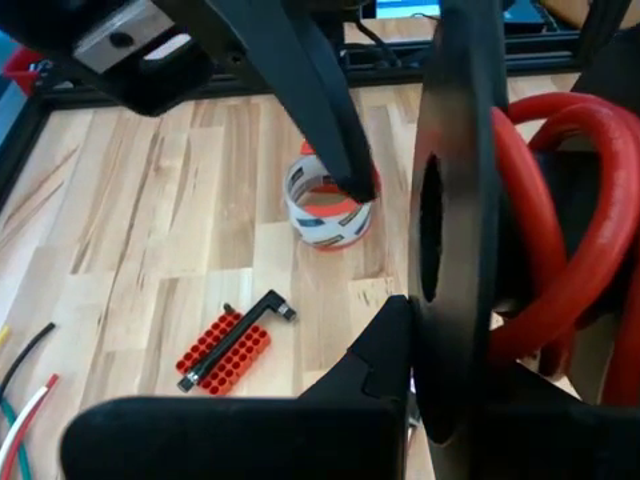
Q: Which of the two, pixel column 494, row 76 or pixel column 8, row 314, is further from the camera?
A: pixel column 8, row 314
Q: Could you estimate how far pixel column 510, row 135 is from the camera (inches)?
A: about 2.6 inches
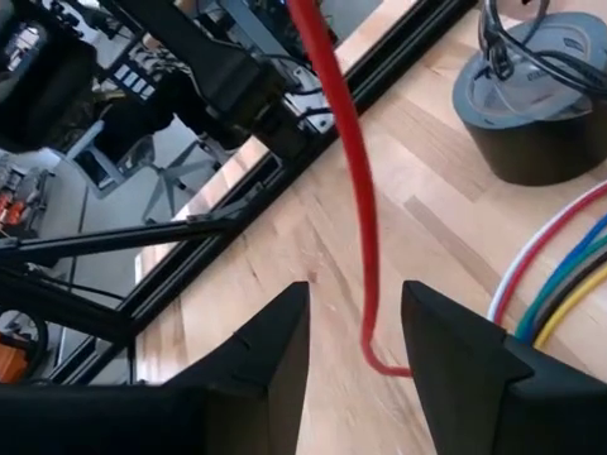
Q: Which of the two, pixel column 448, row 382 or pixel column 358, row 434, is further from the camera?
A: pixel column 358, row 434
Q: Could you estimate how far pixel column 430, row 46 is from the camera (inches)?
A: about 19.2 inches
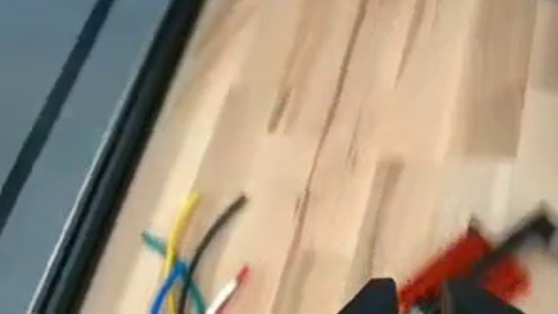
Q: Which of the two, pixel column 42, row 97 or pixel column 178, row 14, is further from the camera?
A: pixel column 42, row 97
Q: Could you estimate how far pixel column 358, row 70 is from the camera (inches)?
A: about 17.3 inches
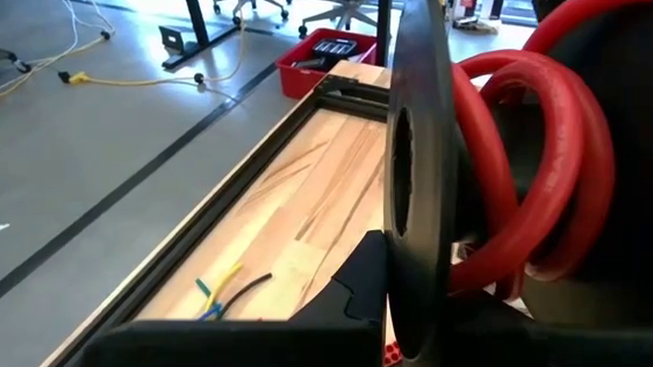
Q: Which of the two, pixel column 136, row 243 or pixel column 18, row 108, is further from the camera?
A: pixel column 18, row 108
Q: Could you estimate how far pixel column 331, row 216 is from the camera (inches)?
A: about 18.3 inches
